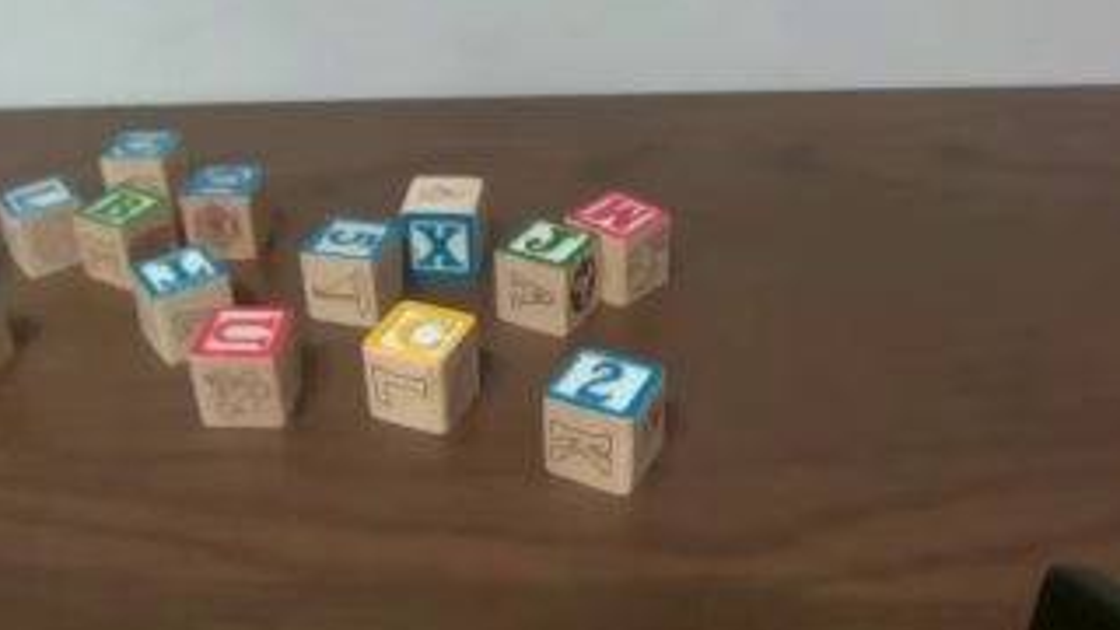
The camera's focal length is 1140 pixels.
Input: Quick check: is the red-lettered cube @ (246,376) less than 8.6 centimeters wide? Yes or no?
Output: yes
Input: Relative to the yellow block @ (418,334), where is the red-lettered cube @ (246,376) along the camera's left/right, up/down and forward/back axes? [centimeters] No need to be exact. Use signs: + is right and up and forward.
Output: (-6, -1, +0)
